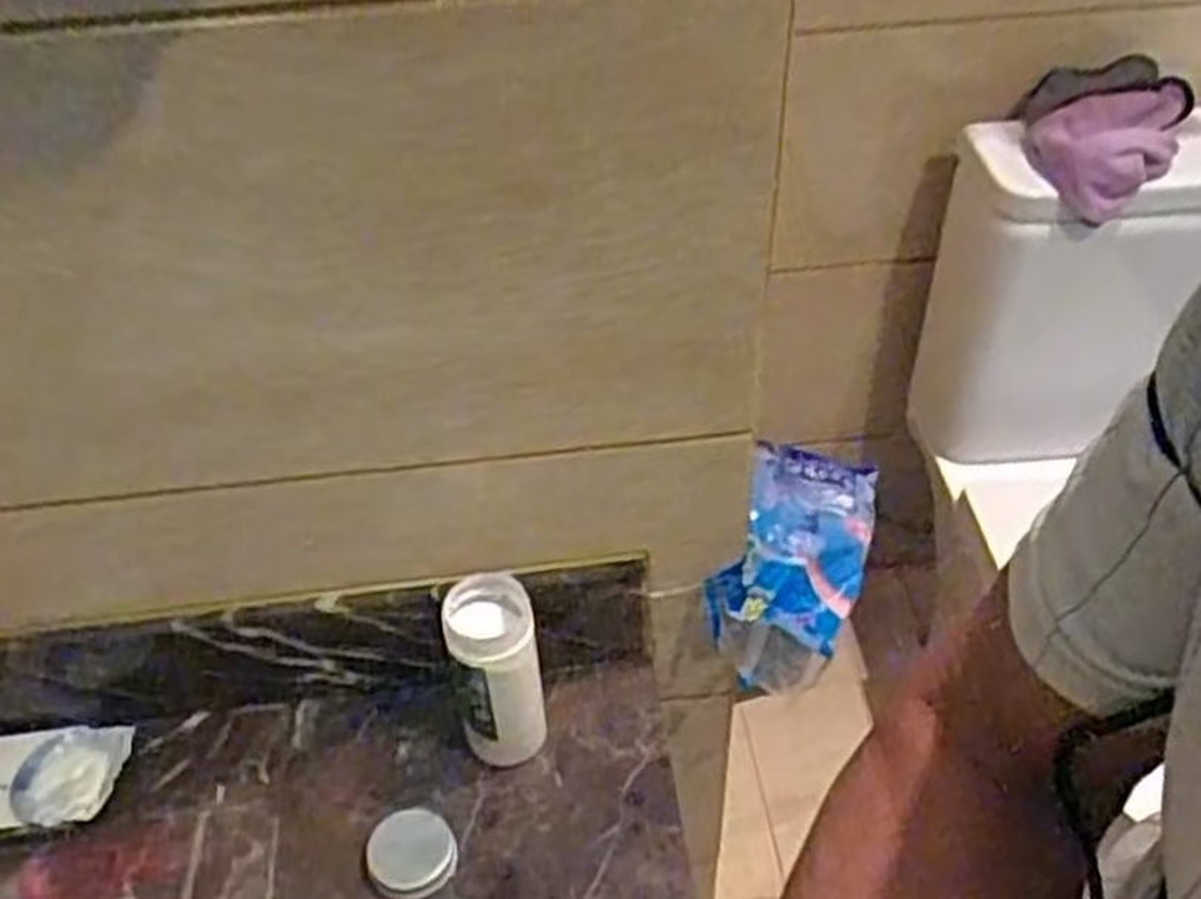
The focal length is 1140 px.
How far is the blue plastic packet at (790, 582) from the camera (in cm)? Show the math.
Edges: (831, 458), (745, 686)
True size ≈ 19.9 cm
Apparent size = √((831 - 745)² + (686 - 458)²) = 244 px
Depth = focal length × true size / apparent size = 1140 × 19.9 / 244 = 93.0 cm
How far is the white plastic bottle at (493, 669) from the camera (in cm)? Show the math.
Edges: (477, 573), (512, 767)
True size ≈ 13.6 cm
Apparent size = √((512 - 477)² + (767 - 573)²) = 197 px
Depth = focal length × true size / apparent size = 1140 × 13.6 / 197 = 78.7 cm
